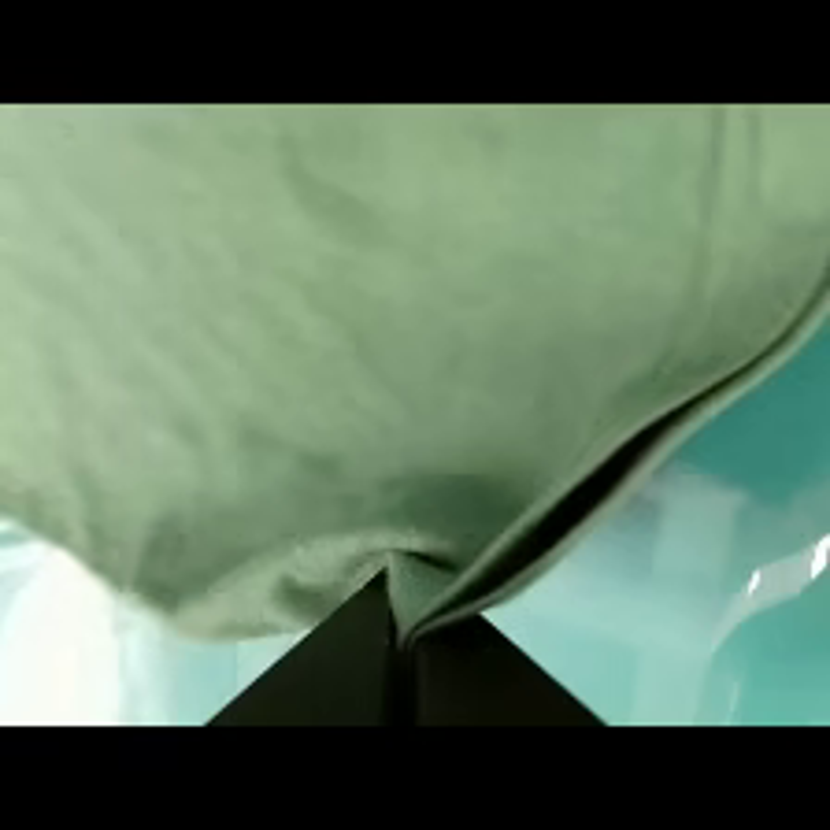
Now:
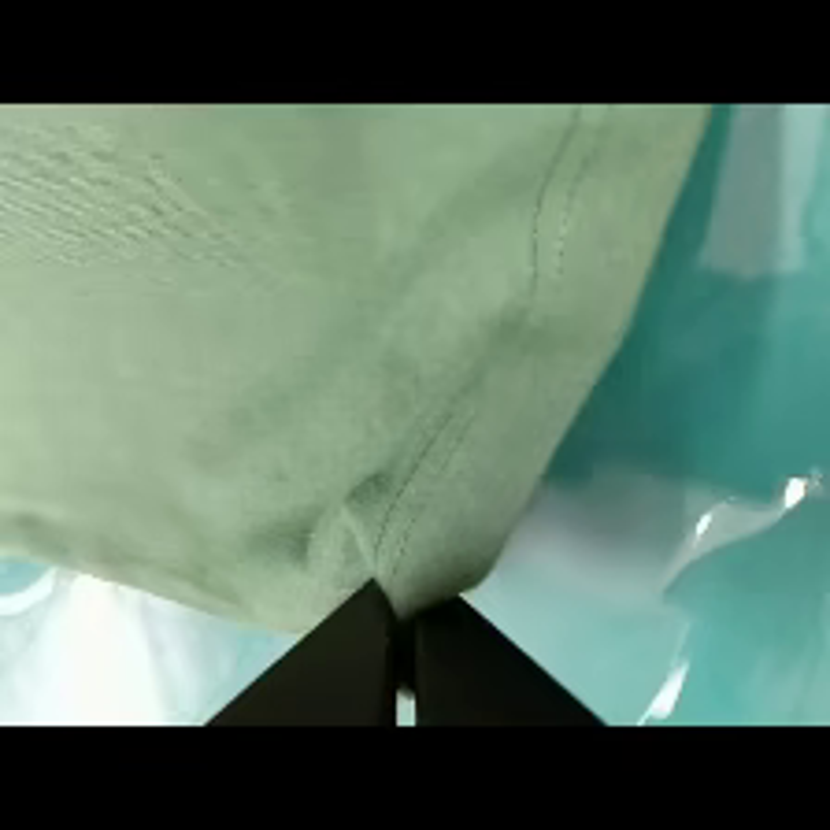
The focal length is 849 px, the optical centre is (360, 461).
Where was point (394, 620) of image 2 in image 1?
on the gripper
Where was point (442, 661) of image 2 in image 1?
on the gripper
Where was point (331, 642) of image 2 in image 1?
on the gripper
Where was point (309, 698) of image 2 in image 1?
on the gripper
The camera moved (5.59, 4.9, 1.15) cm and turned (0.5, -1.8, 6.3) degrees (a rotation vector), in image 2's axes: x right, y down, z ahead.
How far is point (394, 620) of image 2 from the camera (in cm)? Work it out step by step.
Match in image 1: it moves with the camera, so can't triangulate
Depth by eye ≈ 14.3 cm
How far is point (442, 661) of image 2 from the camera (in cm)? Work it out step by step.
Match in image 1: it moves with the camera, so can't triangulate
Depth by eye ≈ 12.2 cm
